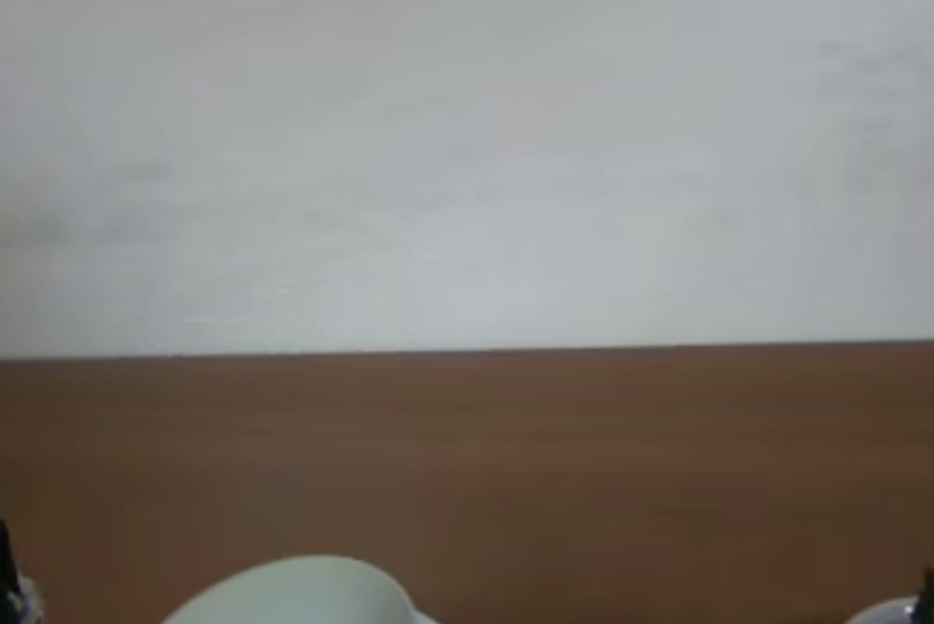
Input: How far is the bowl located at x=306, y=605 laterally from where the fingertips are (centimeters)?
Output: left: 7.9
